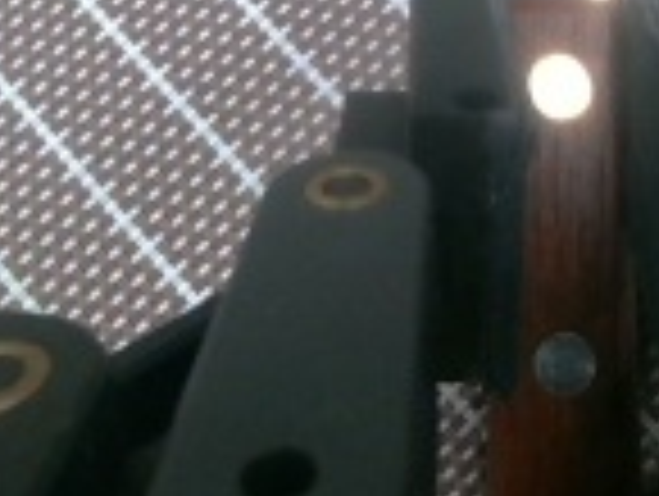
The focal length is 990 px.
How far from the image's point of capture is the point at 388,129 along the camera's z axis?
3.65 inches

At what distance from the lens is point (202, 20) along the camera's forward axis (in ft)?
0.367

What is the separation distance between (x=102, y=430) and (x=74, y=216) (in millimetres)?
47

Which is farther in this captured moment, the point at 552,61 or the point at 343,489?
the point at 552,61

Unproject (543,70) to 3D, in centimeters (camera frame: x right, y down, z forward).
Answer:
(2.2, -1.8, 9.7)

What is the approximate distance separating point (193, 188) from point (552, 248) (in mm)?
40

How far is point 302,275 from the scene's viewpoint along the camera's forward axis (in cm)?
7.2

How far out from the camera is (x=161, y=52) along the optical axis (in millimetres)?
112

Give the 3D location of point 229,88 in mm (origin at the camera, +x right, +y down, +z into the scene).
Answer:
(-11, -18, 111)

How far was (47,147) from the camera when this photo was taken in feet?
0.369

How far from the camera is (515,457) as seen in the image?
0.304ft

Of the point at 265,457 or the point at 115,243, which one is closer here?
the point at 265,457

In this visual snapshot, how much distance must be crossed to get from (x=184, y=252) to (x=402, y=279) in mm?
44

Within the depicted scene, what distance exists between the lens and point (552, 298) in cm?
9.2

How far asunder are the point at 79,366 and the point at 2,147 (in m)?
0.051

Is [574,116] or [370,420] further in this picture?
[574,116]

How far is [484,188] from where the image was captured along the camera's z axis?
0.272ft

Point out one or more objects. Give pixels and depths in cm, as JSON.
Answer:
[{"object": "reddish wooden handle", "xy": [570, 275], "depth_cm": 9.2}]
